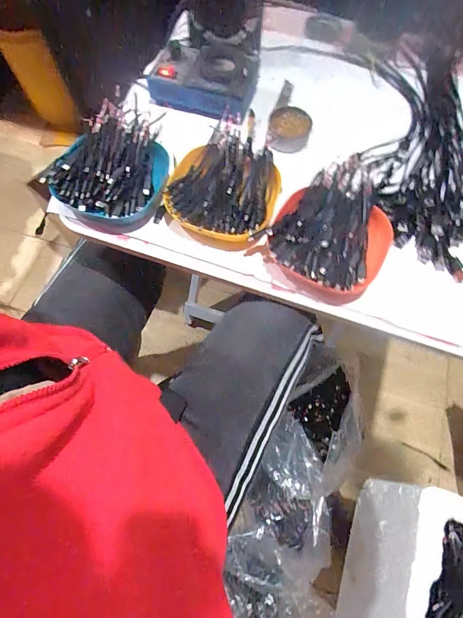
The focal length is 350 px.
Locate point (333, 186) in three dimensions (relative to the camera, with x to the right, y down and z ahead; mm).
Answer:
(122, -146, 415)

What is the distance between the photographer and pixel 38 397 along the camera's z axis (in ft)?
0.653

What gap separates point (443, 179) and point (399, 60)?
26.7 centimetres

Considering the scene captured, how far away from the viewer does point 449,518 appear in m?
0.387

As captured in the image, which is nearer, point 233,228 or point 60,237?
point 233,228

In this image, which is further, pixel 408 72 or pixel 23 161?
pixel 23 161

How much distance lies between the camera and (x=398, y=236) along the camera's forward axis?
43.8cm

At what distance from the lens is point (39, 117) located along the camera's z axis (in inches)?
45.87

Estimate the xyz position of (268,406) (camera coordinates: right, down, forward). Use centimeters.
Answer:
(4.4, 11.7, 41.7)

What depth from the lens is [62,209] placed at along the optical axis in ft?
1.442

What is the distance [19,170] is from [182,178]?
3.542ft

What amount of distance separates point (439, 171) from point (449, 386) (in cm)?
61.6

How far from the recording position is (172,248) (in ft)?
1.437

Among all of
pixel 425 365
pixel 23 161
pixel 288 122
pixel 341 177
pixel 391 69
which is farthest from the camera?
pixel 23 161

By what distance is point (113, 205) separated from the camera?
431mm

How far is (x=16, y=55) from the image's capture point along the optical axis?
0.968 m

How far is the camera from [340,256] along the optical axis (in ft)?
1.323

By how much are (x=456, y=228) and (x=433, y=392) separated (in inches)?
23.23

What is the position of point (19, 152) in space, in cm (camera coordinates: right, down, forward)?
(-71.9, -53.1, 117.4)

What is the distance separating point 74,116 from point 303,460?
3.891 feet

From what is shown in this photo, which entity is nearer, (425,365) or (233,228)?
(233,228)

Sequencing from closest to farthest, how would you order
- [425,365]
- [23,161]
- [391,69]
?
[391,69] → [425,365] → [23,161]
